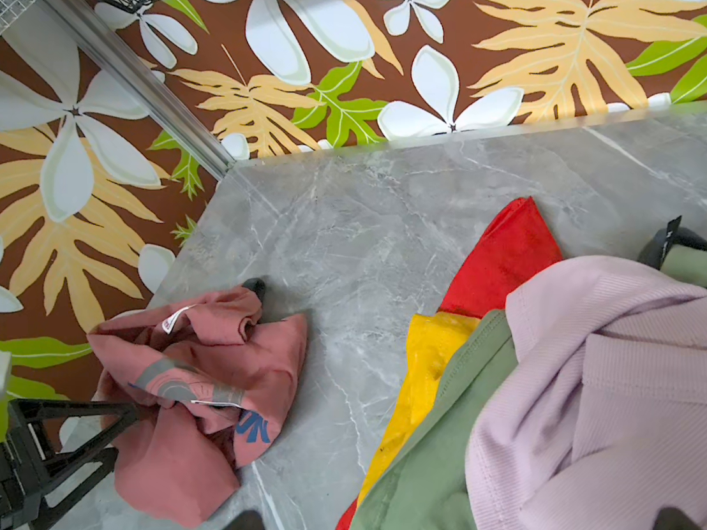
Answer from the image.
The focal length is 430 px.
**What depth would a depth sensor at the camera report for the surface at x=502, y=152? In mm, please.**
About 512 millimetres.

**How far off is the surface at x=25, y=344 from whoever took this picture? In mm, please.**
About 694 millimetres.

**What distance separates the surface at x=240, y=200 from the camera? In mm, please.**
About 773 millimetres.

**I'd like the distance from the camera to the surface at x=337, y=395. In mm, please.**
About 456 millimetres.

**How far back from the lens is the surface at x=279, y=132? In mm, please.**
About 783 millimetres.

**Checking: how far is the surface at x=706, y=80 from my camera right now? In mm, please.**
About 398 millimetres.

**Distance of the surface at x=492, y=470 from the lens? In mm, please.**
About 231 millimetres.

